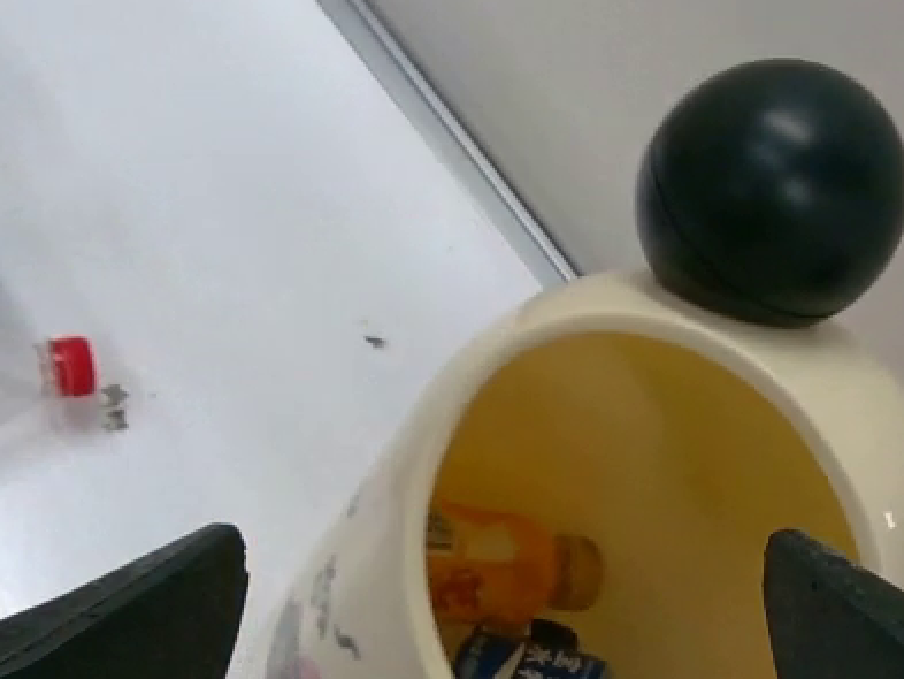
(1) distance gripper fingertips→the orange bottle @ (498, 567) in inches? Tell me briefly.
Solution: 11.8 inches away.
